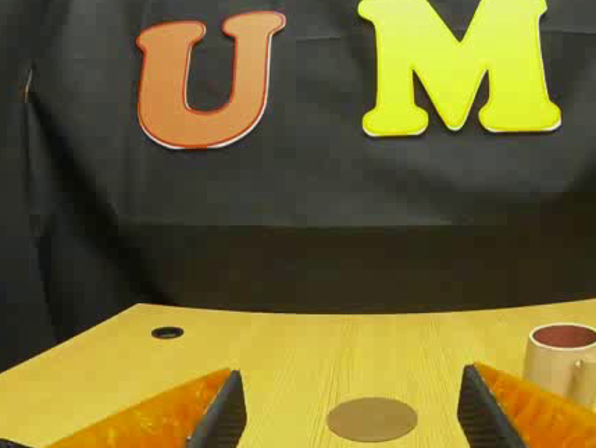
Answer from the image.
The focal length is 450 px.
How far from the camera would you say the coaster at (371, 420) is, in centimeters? 39.8 centimeters
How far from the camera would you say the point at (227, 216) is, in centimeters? 74.2 centimeters
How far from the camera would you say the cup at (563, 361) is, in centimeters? 31.2 centimeters
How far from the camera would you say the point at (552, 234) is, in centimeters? 65.3 centimeters
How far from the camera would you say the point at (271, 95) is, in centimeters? 72.3 centimeters
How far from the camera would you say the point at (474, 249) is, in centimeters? 68.2 centimeters
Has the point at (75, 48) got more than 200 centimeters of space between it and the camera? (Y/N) N
